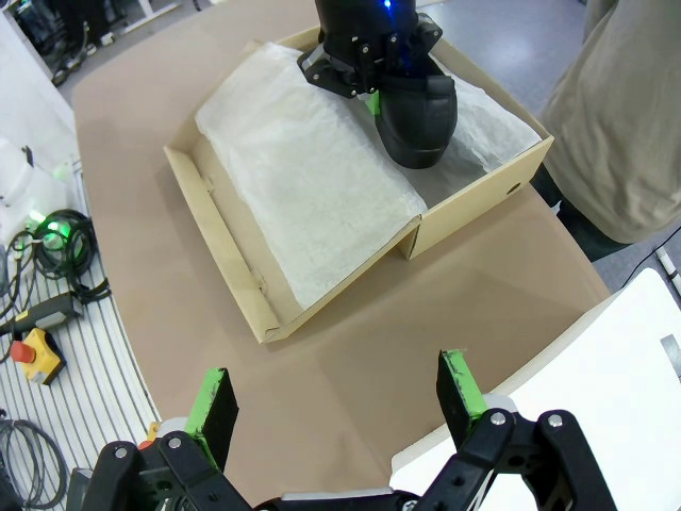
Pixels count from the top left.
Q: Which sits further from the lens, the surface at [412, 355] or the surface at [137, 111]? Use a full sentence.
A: Between the surface at [137, 111] and the surface at [412, 355], the greater distance from the camera belongs to the surface at [137, 111].
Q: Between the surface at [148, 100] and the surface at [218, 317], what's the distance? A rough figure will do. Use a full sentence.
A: Between the surface at [148, 100] and the surface at [218, 317], the distance is 18 inches.
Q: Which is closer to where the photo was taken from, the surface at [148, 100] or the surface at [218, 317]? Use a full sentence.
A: Of the surface at [148, 100] and the surface at [218, 317], nearest the camera position is the surface at [218, 317].
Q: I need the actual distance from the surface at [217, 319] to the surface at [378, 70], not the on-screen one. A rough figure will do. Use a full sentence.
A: Measured point to point, the surface at [217, 319] and the surface at [378, 70] are 13 inches apart.
